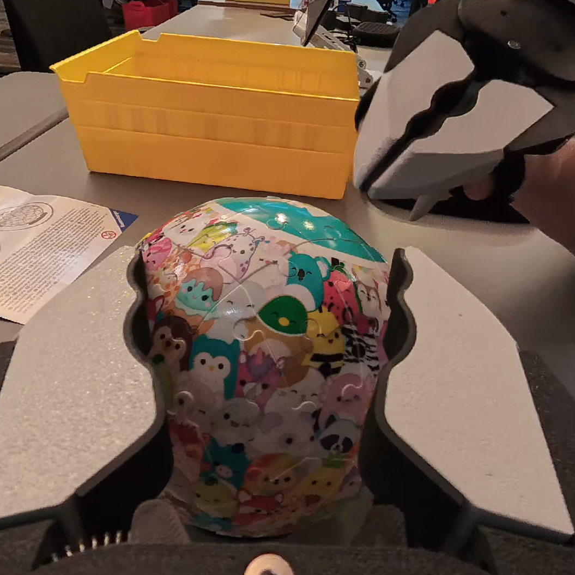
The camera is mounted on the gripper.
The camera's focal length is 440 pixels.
please estimate depth for the puzzle ball near (264, 365)
I need it in centimeters. No need to be exact.
Answer:
12 cm
Give me the range from the camera to the spot at (336, 16). I need it in centimeters. No need to be exact.
Answer:
145 cm
Tell me how far into the scene the grey table near (516, 297) sits, measured from the camera. I need it in centimeters. No need to be exact.
Answer:
35 cm
